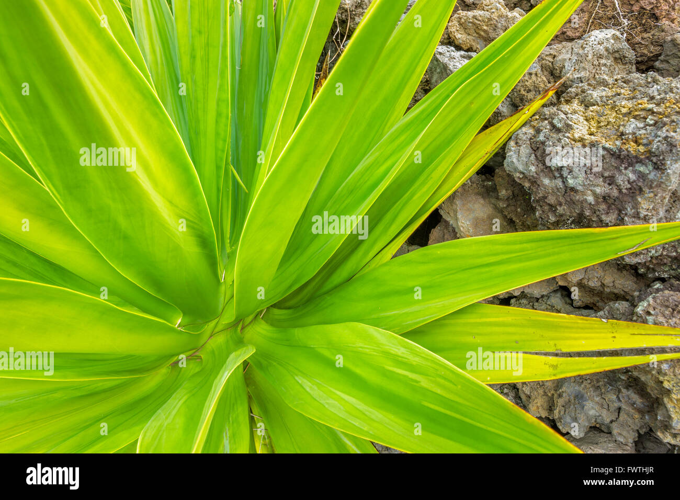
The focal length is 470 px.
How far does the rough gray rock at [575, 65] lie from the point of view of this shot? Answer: 84.0 cm
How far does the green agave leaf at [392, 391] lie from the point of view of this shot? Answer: 54.9 cm
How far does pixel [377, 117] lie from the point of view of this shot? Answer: 73.3 cm
